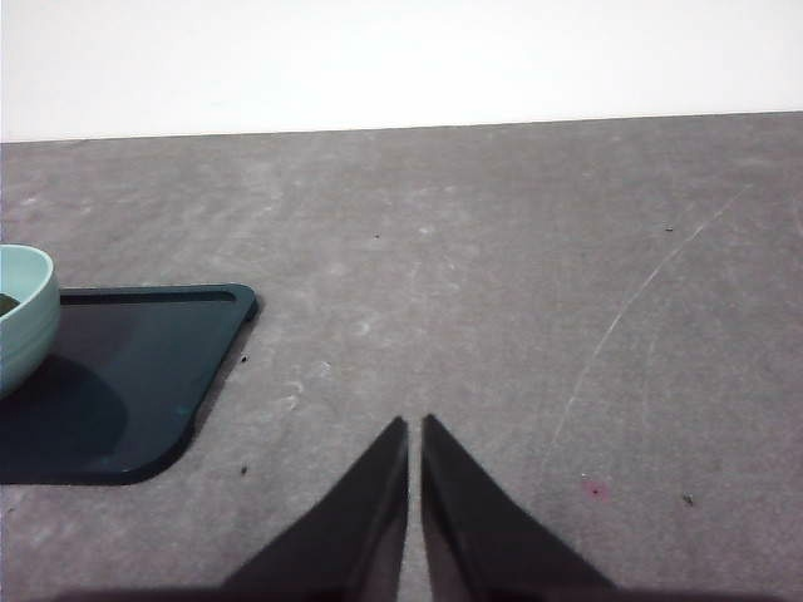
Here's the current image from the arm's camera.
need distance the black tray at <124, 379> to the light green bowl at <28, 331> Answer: 5.5 centimetres.
